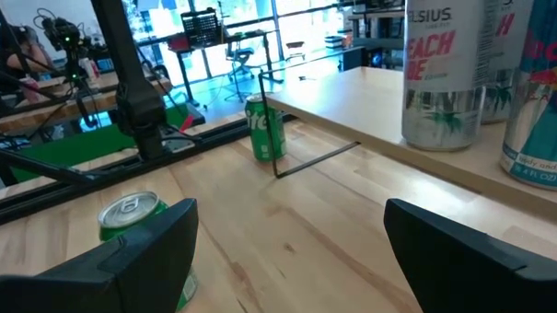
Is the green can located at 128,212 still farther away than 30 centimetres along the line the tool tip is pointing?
nope

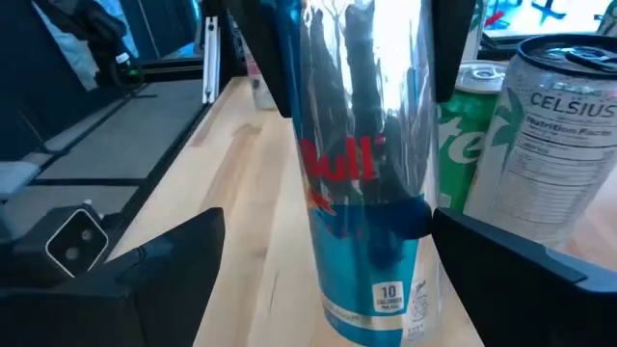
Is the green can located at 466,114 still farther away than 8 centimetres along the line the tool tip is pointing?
yep

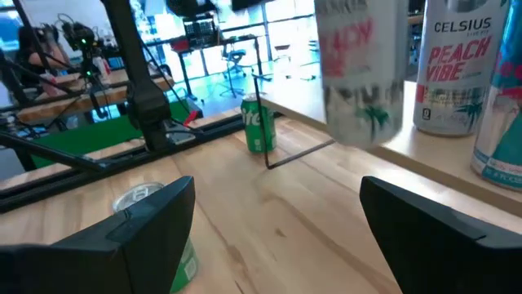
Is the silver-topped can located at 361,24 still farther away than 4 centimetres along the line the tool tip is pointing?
yep

